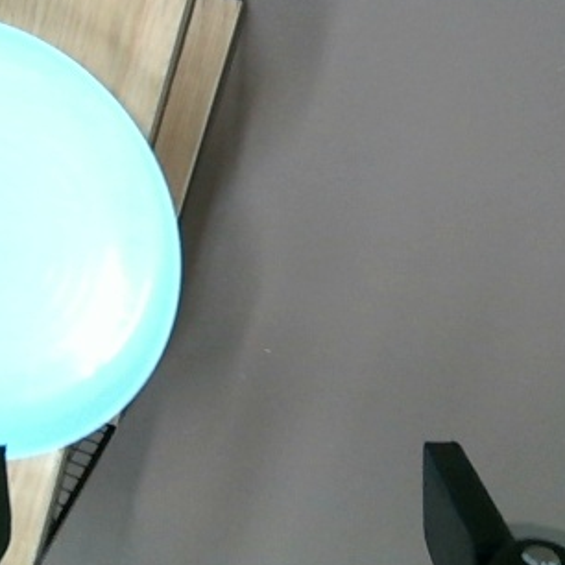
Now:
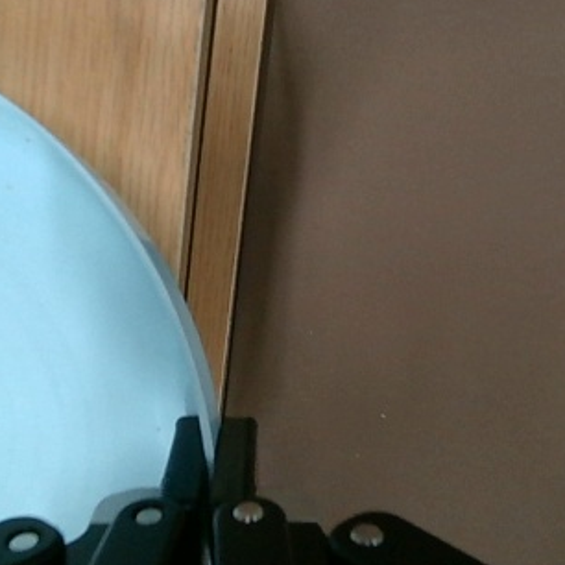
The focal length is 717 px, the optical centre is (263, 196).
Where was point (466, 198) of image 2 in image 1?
[358, 202]
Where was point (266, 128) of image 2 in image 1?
[219, 121]
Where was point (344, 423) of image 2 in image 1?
[238, 353]
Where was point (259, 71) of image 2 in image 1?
[219, 79]
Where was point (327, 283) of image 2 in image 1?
[244, 246]
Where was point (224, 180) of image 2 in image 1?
[179, 155]
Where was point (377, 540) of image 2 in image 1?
on the gripper
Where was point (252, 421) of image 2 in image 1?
on the gripper
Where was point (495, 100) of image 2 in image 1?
[392, 134]
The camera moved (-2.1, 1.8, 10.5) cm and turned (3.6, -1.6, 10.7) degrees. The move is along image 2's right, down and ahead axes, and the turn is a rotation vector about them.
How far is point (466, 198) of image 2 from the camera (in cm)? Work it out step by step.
In image 1: (358, 202)
Lens distortion: small
Without the rotation = (358, 202) rotated by (-3.6, 1.6, -10.7) degrees = (382, 227)
Shift in x = 382 − 466 = -84 px
Pixels from centre = 382 − 263 = 119 px
Depth = (focal length × move right − pixels from centre × move ahead) / shift = (717 × (-2.1) − 119 × 10.5) / (-84) = (-1505.7 − 1249.5) / (-84) = -2755.2 / (-84) = 32.8 cm
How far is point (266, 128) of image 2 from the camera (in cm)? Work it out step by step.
In image 1: (219, 121)
Lens distortion: small
Without the rotation = (219, 121) rotated by (-3.6, 1.6, -10.7) degrees = (230, 174)
Shift in y = 174 − 128 = 46 px
Pixels from centre = 174 − 196 = -22 px
Depth = (focal length × move down − pixels from centre × move ahead) / shift = (717 × 1.8 − (-22) × 10.5) / 46 = (1290.6 − (-231)) / 46 = 1521.6 / 46 = 33.1 cm
